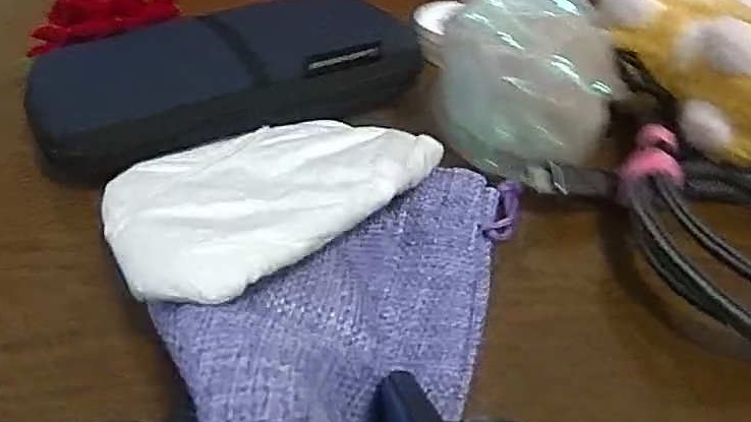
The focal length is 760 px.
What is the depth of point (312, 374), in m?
0.144
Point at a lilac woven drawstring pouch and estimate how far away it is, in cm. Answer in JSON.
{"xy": [285, 364], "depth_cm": 14.5}
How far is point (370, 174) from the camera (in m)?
0.191
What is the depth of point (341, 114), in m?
0.265
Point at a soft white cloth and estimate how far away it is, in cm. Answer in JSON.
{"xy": [206, 222], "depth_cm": 17.8}
